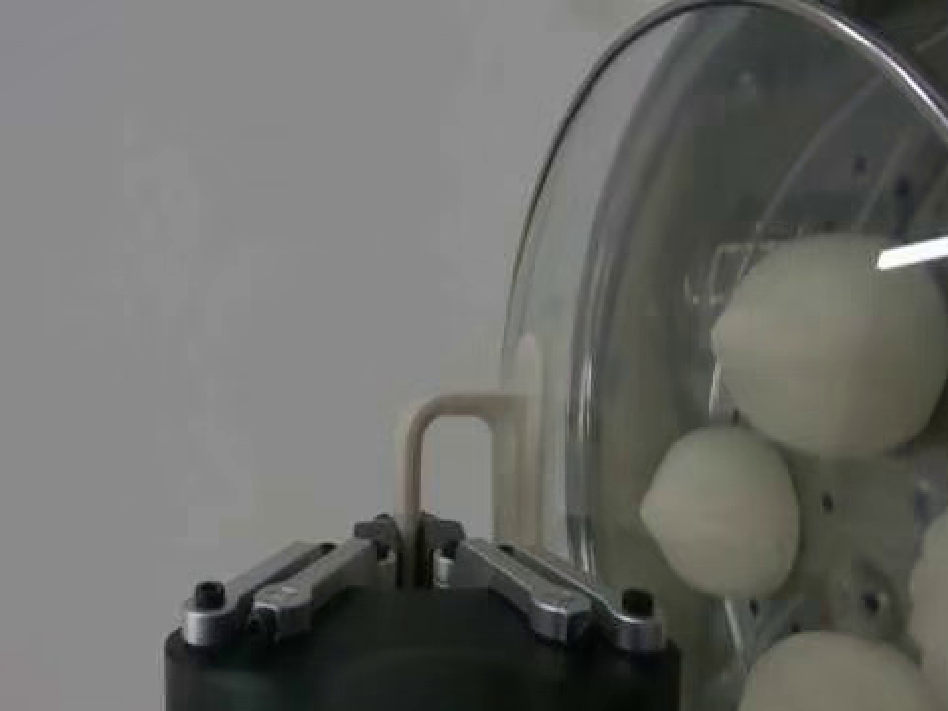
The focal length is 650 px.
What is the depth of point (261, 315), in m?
0.512
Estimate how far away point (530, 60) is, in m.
0.492
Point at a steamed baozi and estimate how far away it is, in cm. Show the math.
Pixel: (828, 344)
Edges: (740, 279), (932, 412)
Span in pixels = √((932 − 740)² + (412 − 279)²) = 234 px
Actual span ≈ 8.0 cm
Distance = focal length × actual span ÷ span in pixels = 650 × 8.0 ÷ 234 = 22.2 cm
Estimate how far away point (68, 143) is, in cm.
50.2
